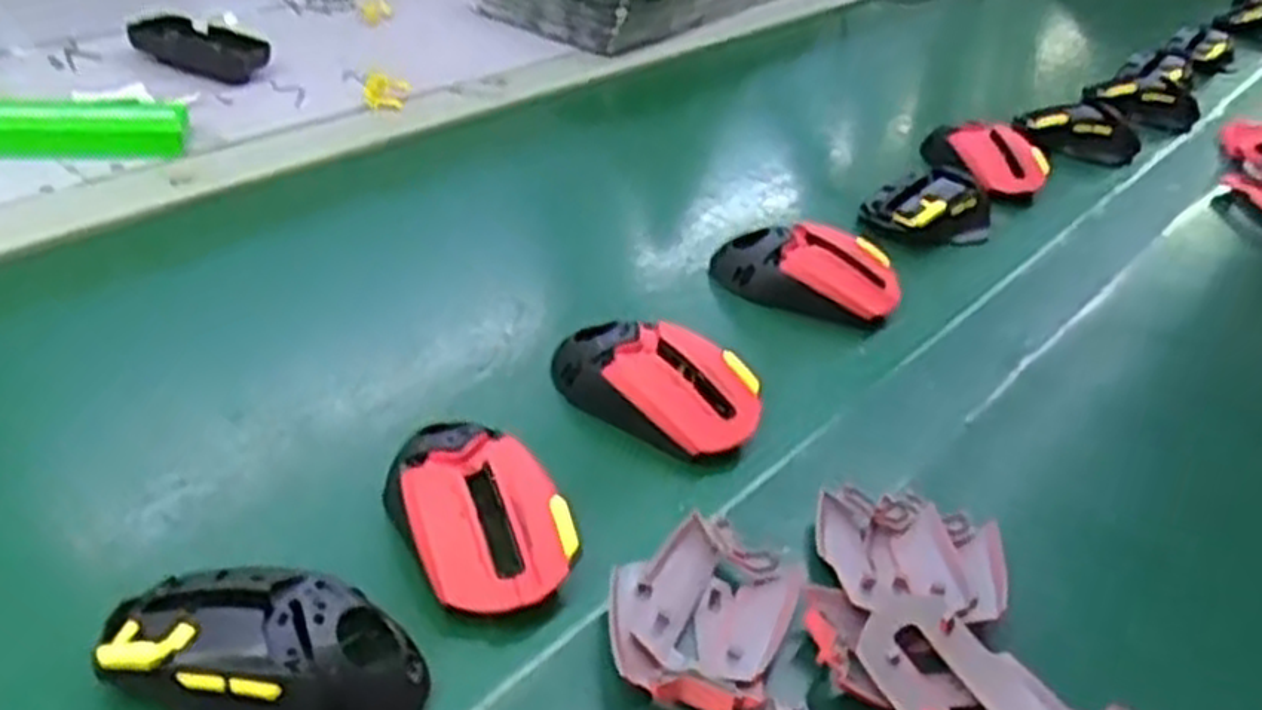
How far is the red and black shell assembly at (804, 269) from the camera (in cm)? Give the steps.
Edges: (712, 254), (900, 300)
Actual size ≈ 12.4 cm
Apparent size = sqrt((900 - 712)^2 + (300 - 254)^2) = 194 px
Focal length ≈ 1090 px
Distance from the camera = focal length * actual size / apparent size = 1090 * 12.4 / 194 = 69.7 cm
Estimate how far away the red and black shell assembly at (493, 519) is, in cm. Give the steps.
Edges: (428, 425), (534, 606)
Actual size ≈ 9.3 cm
Apparent size = sqrt((534 - 428)^2 + (606 - 425)^2) = 210 px
Distance from the camera = focal length * actual size / apparent size = 1090 * 9.3 / 210 = 48.3 cm
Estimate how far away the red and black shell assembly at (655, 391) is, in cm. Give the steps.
Edges: (563, 339), (754, 435)
Actual size ≈ 11.3 cm
Apparent size = sqrt((754 - 563)^2 + (435 - 339)^2) = 214 px
Distance from the camera = focal length * actual size / apparent size = 1090 * 11.3 / 214 = 57.6 cm
